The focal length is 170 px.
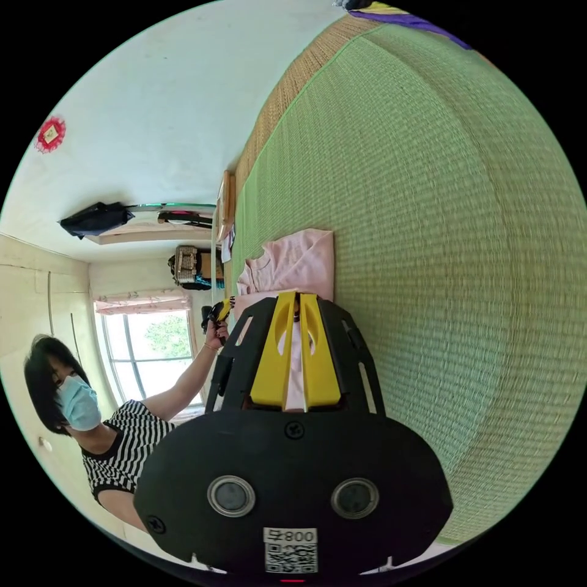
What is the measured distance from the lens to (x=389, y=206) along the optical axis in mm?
157

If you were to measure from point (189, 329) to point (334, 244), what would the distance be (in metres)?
4.01

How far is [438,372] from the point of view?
120 mm

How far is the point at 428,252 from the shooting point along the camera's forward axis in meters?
0.13

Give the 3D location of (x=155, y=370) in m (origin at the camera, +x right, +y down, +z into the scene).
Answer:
(-3.396, 1.734, 3.081)

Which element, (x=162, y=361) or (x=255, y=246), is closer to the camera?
(x=255, y=246)

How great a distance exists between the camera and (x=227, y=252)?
1.12m

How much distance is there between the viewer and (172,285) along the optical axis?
3089 millimetres

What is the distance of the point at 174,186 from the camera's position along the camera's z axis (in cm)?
97.7

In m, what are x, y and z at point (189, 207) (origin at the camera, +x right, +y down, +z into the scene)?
(-1.033, -0.876, 1.325)

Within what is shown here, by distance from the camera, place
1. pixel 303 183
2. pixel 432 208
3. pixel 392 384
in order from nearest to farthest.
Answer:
pixel 432 208
pixel 392 384
pixel 303 183

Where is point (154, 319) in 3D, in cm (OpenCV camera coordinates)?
(-314.3, 45.7, 300.8)

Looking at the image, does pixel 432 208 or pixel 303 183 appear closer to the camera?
pixel 432 208

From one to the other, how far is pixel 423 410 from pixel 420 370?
0.151 feet

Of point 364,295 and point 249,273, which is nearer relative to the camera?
point 364,295

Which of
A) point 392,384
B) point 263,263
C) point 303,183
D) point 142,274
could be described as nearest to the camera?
point 392,384

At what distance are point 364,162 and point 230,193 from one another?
1034mm

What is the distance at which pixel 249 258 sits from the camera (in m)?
0.68

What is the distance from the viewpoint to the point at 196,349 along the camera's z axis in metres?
3.41

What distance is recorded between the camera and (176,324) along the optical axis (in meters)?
3.28

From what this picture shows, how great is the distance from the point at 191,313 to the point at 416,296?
13.140 feet

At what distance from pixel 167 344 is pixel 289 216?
430.0cm

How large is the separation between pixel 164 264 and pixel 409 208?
410.8 cm
